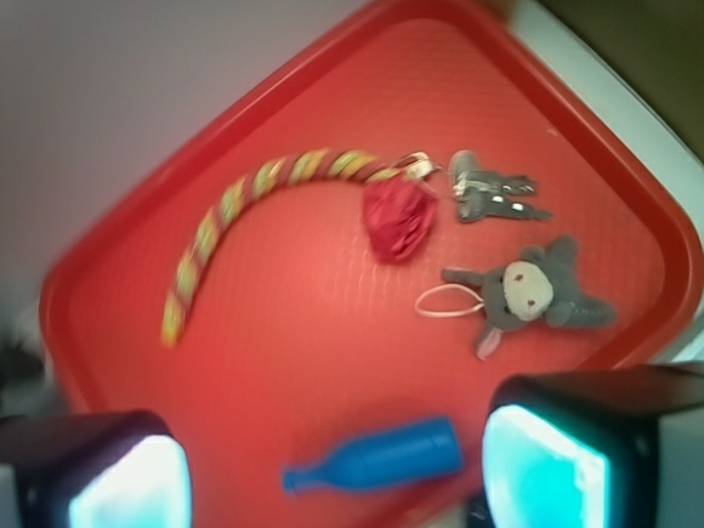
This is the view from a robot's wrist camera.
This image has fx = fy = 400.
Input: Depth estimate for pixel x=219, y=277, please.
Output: 0.287 m from the camera.
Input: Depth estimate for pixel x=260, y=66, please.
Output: 0.281 m from the camera.
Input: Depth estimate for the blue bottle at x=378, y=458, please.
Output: 0.229 m from the camera.
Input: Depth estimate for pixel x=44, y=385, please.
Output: 0.293 m from the camera.
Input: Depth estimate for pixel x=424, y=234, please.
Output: 0.245 m from the camera.
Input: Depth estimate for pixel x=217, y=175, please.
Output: 0.299 m from the camera.
